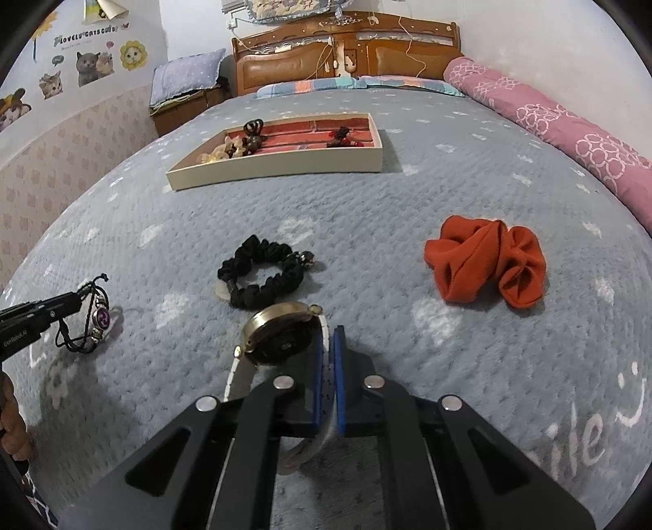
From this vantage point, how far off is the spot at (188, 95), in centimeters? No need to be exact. 136
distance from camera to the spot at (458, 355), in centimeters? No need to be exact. 13
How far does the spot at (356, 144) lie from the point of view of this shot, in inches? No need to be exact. 15
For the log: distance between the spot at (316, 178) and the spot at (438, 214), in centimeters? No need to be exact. 16
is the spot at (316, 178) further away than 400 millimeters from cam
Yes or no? No
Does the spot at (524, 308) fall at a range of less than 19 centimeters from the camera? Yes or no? Yes
